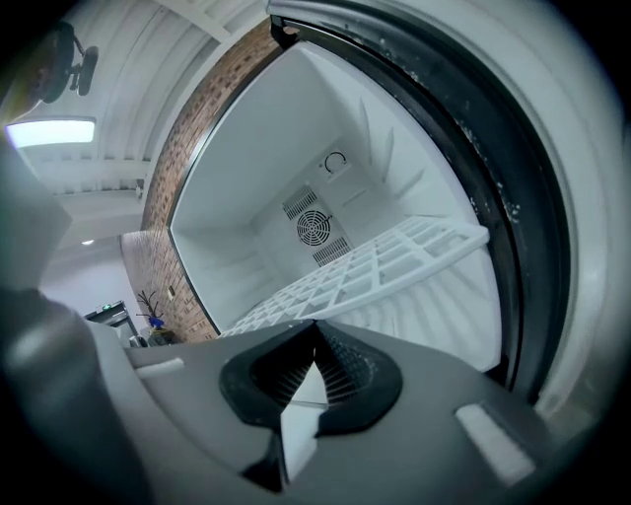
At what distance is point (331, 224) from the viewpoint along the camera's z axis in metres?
0.33

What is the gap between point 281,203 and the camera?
362mm

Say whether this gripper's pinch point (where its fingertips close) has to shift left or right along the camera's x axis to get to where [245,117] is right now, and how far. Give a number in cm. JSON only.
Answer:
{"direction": "left", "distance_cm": 8.2}

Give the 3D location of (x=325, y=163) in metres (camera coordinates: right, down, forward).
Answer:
(0.023, -0.182, 0.300)

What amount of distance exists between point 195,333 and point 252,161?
169.1 centimetres

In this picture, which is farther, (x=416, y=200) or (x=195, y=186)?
(x=195, y=186)

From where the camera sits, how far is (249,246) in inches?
15.19

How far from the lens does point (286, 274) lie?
1.316 feet

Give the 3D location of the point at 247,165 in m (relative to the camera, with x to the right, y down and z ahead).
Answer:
(-0.116, -0.141, 0.227)

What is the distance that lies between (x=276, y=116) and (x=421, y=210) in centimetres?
22.8

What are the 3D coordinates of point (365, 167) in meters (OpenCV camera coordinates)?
(0.100, -0.161, 0.272)

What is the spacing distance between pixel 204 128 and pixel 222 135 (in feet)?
2.77

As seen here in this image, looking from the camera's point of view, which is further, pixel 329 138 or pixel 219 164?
pixel 329 138

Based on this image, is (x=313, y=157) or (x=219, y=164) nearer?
(x=219, y=164)

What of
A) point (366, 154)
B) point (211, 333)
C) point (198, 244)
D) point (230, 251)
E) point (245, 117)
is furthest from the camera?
point (211, 333)

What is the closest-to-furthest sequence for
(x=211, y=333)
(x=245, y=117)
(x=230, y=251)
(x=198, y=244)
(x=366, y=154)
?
(x=245, y=117)
(x=366, y=154)
(x=198, y=244)
(x=230, y=251)
(x=211, y=333)

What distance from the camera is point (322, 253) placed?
34.8 cm

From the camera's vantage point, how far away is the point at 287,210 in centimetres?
36.0

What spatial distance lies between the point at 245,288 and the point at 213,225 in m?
0.17

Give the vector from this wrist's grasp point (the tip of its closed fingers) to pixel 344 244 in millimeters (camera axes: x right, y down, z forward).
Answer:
(71, -60, 218)

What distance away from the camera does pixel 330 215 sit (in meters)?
0.32

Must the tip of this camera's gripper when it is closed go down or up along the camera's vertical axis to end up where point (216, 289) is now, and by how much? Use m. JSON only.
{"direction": "down", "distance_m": 0.032}

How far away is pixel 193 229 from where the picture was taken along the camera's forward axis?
27.5 centimetres

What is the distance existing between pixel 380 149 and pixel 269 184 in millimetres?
243

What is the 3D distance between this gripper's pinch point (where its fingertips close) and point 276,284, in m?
0.31

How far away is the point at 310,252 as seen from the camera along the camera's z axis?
360 mm

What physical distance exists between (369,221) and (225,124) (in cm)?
29.1
